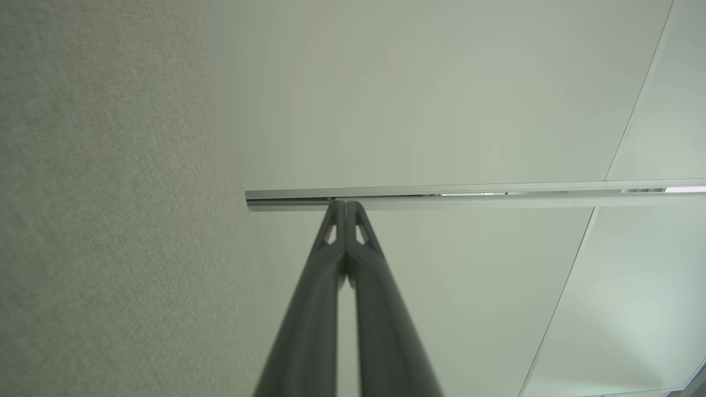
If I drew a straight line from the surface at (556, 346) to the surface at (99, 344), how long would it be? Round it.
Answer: 136 cm
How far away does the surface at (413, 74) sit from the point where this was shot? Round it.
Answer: 62 cm
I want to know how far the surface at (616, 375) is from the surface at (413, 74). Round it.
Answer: 152 cm
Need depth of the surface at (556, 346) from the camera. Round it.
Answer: 100 cm
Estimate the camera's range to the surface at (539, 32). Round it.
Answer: 59 cm
